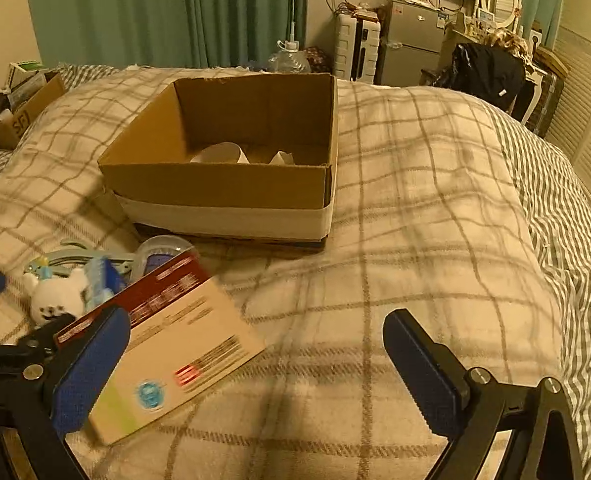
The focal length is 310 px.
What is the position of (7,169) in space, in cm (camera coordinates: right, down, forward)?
(-43.4, -10.1, 29.7)

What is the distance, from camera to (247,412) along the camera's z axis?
0.456 feet

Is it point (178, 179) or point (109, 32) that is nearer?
point (178, 179)

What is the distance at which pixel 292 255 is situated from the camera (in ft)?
0.970

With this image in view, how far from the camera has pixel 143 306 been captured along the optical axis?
14.9 centimetres

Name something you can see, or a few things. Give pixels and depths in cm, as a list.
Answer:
- flat printed carton [179,348]: 14.1 cm
- cardboard box [229,185]: 23.7 cm
- plaid blanket [431,205]: 29.5 cm

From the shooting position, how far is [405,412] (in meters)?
0.124

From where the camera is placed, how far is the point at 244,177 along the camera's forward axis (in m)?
0.230

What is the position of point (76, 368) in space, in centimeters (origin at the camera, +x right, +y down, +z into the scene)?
(-5.7, 3.6, 6.1)

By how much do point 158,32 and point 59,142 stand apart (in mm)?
1691

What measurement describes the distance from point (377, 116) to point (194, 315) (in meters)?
0.371

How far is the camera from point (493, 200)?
28.5 centimetres

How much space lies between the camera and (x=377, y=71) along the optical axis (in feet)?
5.925

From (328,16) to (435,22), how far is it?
803 mm

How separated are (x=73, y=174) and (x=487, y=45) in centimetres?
169.6

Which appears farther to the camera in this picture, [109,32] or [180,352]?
[109,32]

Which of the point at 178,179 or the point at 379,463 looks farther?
the point at 178,179

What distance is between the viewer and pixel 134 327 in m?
0.144
